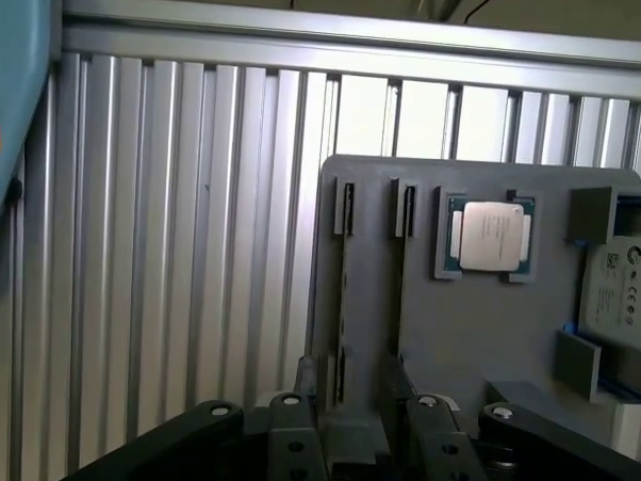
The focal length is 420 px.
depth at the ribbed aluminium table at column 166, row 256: 278 mm
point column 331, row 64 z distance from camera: 272 mm
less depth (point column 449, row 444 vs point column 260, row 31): Point column 449, row 444
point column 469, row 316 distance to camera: 275 mm
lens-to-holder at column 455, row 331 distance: 275 mm
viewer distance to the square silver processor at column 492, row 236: 259 mm
